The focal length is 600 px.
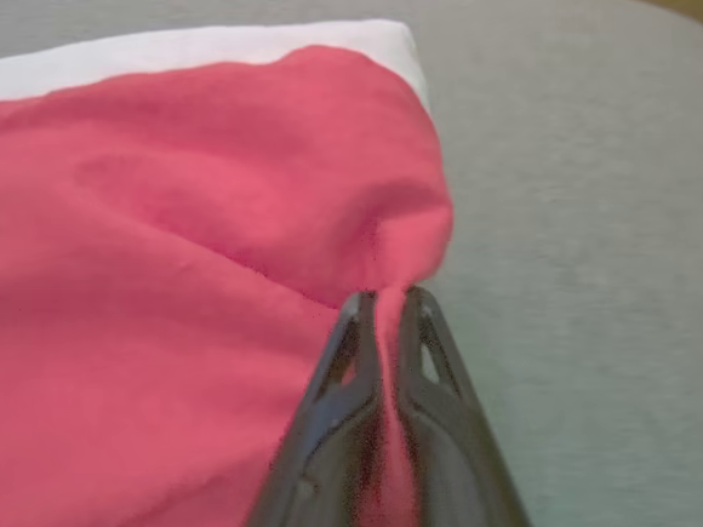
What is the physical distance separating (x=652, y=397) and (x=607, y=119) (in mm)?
125

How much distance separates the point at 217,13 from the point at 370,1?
0.232 ft

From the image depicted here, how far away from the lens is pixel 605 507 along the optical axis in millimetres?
155

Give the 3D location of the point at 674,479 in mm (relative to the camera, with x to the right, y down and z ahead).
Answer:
(90, 60, 161)

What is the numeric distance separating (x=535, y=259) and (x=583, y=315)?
0.024 m

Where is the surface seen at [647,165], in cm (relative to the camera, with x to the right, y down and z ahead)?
(11.8, -3.9, 23.1)

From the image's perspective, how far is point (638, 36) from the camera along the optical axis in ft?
0.957

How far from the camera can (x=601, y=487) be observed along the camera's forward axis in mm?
158

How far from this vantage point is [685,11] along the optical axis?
388 mm

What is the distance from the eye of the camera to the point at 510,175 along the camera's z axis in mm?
219

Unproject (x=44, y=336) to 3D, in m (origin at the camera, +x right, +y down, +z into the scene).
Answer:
(-0.075, 0.018, 0.148)

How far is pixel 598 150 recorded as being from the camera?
233mm

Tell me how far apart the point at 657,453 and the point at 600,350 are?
0.108 feet

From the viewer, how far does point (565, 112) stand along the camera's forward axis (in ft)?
0.802

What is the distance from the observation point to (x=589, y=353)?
7.08 inches

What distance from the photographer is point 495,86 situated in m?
0.249

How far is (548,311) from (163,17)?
202mm
